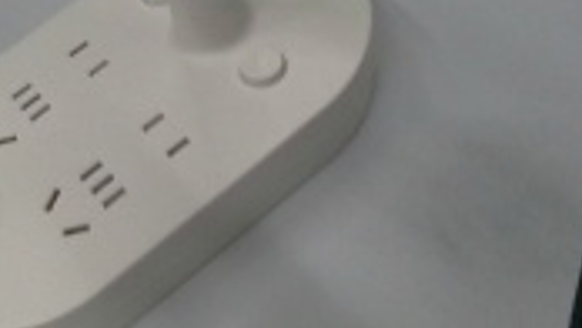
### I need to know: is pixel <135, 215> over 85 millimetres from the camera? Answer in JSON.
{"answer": true}

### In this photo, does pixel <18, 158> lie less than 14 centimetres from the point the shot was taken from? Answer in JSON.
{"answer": false}

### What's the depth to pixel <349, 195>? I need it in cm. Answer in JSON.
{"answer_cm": 23.8}

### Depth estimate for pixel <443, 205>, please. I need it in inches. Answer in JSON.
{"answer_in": 9.2}

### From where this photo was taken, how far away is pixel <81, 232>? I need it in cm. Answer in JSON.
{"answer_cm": 20.4}

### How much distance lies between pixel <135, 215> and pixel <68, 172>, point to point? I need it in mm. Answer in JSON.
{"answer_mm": 28}

